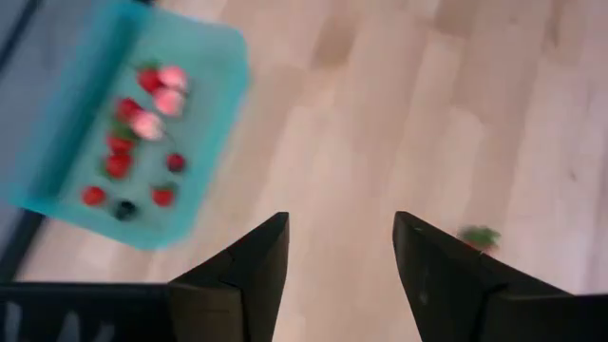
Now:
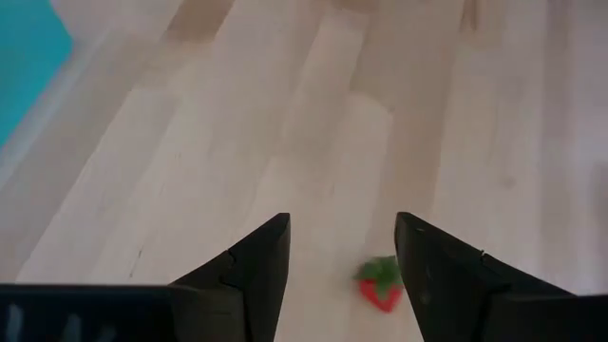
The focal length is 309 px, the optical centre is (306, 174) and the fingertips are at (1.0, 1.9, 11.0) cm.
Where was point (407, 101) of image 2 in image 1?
[495, 111]
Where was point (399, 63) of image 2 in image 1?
[489, 78]
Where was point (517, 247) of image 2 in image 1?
[575, 227]
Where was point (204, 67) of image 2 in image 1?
[343, 86]
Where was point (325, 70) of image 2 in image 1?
[431, 87]
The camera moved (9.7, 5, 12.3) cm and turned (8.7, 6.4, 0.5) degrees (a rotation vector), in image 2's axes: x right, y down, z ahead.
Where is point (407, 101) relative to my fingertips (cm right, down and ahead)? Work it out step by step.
In image 1: (495, 111)
Lens distortion: small
Without the rotation = (495, 111) rotated by (-8.7, -6.4, -0.5) degrees = (447, 160)
Parallax in y = 160 - 101 = 59 px
Pixels from centre = 160 - 174 = -14 px
Depth = (focal length · move down - pixels from centre · move ahead) / parallax = (309 · 5 - (-14) · 12.3) / 59 = (1545 - (-172.2)) / 59 = 1717.2 / 59 = 29.1 cm
Right of the camera = (x - centre x) · depth / focal length = (407 - 306) · 29.1 / 309 = 9.5 cm
Down from the camera = (y - centre y) · depth / focal length = (101 - 174) · 29.1 / 309 = -6.9 cm
From the fingertips = (right, down, depth) - fingertips = (9.5, -6.9, 29.1) - (1.0, 1.9, 11.0) = (8.5, -8.8, 18.1) cm
Would the fingertips close on that exact spot? no
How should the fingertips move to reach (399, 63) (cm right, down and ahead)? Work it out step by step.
In image 1: (489, 78)
Lens distortion: small
Without the rotation = (489, 78) rotated by (-8.7, -6.4, -0.5) degrees = (439, 130)
Parallax in y = 130 - 63 = 67 px
Pixels from centre = 130 - 174 = -44 px
Depth = (focal length · move down - pixels from centre · move ahead) / parallax = (309 · 5 - (-44) · 12.3) / 67 = (1545 - (-541.2)) / 67 = 2086.2 / 67 = 31.1 cm
Right of the camera = (x - centre x) · depth / focal length = (399 - 306) · 31.1 / 309 = 9.4 cm
Down from the camera = (y - centre y) · depth / focal length = (63 - 174) · 31.1 / 309 = -11.2 cm
From the fingertips = (right, down, depth) - fingertips = (9.4, -11.2, 31.1) - (1.0, 1.9, 11.0) = (8.4, -13.1, 20.1) cm
Would the fingertips close on that exact spot? no
